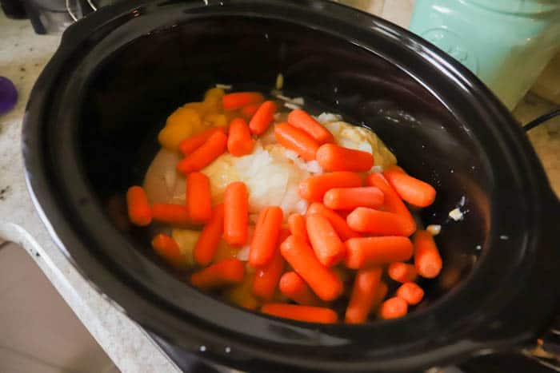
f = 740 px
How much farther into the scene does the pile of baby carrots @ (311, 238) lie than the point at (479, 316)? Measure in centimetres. 9.8 cm.
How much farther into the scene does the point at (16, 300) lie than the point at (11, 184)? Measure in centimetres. 10.9 cm.
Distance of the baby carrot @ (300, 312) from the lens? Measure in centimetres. 49.5 cm.
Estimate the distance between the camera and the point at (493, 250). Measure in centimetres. 44.8 cm.
